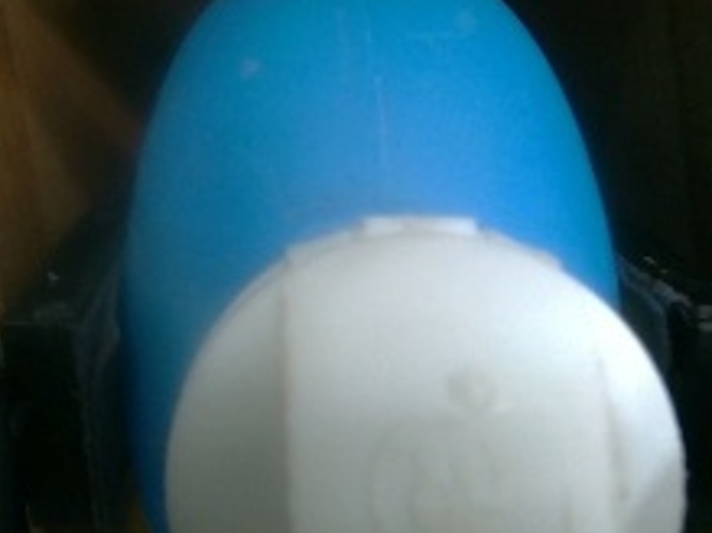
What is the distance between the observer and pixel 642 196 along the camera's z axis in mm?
112

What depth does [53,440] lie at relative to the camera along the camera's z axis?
7.4cm

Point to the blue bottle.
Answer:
(356,160)

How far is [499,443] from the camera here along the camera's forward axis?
59mm

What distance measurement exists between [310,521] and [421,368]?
15mm

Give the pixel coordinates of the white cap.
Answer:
(427, 427)

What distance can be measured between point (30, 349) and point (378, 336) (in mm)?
37

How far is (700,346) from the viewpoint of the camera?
0.078 meters

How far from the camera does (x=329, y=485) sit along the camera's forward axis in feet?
0.187

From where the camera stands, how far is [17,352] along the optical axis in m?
0.071

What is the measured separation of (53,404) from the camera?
0.238 feet

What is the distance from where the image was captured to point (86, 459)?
7.5cm

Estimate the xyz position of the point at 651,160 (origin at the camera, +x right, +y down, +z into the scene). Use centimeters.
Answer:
(4.1, -1.5, 10.2)

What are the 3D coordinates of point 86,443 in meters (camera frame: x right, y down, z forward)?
(-0.029, 0.019, 0.074)
